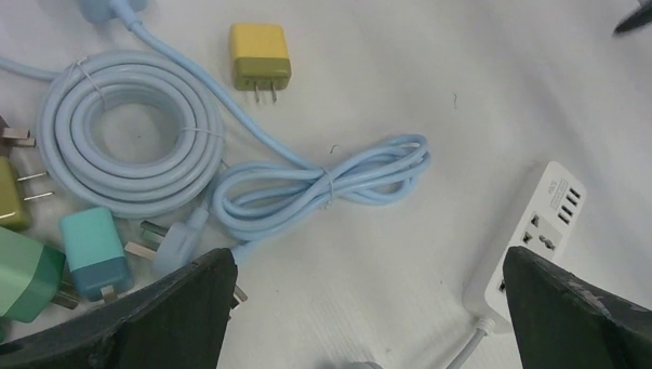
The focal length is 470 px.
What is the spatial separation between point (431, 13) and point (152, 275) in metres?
0.346

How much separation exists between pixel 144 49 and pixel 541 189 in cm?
33.6

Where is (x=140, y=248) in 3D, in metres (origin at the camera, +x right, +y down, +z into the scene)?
(-0.112, 0.039, 0.294)

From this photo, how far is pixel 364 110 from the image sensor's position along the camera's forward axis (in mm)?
395

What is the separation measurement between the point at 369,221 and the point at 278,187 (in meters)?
0.076

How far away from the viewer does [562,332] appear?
0.318 feet

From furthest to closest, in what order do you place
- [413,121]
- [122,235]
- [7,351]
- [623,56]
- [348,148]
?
[623,56] > [413,121] > [348,148] > [122,235] > [7,351]

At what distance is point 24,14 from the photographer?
33.9 centimetres

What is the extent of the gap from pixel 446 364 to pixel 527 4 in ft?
1.306

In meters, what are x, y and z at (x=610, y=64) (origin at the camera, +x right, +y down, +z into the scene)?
(0.335, -0.142, 0.519)

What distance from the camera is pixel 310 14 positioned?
0.411 metres

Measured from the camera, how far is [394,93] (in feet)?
1.346

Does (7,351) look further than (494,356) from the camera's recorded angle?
No

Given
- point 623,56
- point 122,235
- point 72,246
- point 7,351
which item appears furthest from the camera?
point 623,56

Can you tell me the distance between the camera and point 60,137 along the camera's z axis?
279 mm

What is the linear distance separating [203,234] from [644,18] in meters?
0.310

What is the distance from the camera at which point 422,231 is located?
0.375 metres

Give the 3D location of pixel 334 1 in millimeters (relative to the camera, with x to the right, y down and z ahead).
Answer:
(9, -163, 423)

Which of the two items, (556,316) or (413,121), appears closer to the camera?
(556,316)

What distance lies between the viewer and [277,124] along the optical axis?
0.367m

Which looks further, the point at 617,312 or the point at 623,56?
the point at 623,56

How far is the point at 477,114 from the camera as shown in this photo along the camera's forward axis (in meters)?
0.432

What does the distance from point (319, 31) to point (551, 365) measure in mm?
355
